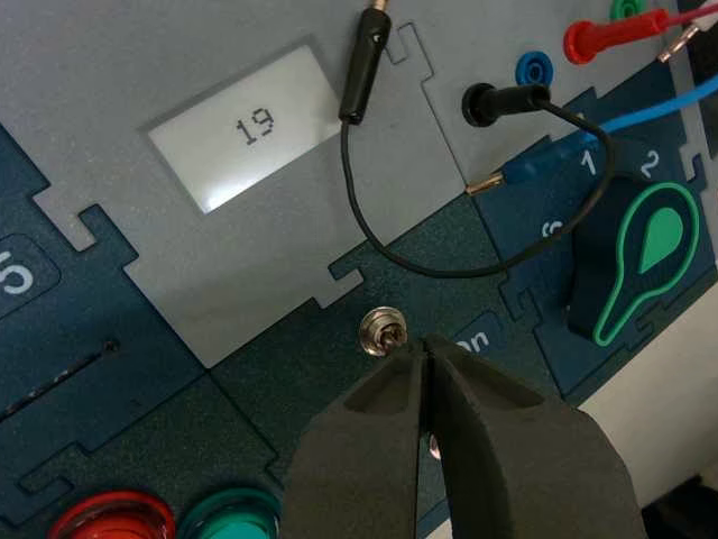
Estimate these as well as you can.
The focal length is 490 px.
Q: What's the distance from my viewpoint to the top switch located at 383,330? Use a full sentence.
A: The range from the camera to the top switch located at 383,330 is 0.163 meters.
Q: Which is farther away in this picture, the spot at 540,302 or the spot at 319,302? Use a full sentence.
A: Checking the spot at 540,302 against the spot at 319,302, the farther from the camera turns out to be the spot at 540,302.
Q: camera to the spot at 255,201 distance pls
Use a full sentence.
A: The spot at 255,201 has a depth from the camera of 0.141 meters.
Q: Give me the range from the camera to the spot at 276,45. Use a full sentence.
A: The spot at 276,45 appears at a camera distance of 0.134 meters.
Q: What's the distance to the spot at 274,109 from the camera position? Use a full sentence.
A: The distance from the camera to the spot at 274,109 is 0.137 meters.
Q: I want to know how far the spot at 395,110 is from the camera. Use a full sentence.
A: Seen from the camera, the spot at 395,110 lies at a depth of 0.149 meters.
Q: How far does the spot at 147,38 lie from the point of view of this shot? Tell me briefly.
A: The spot at 147,38 sits 0.124 meters from the camera.
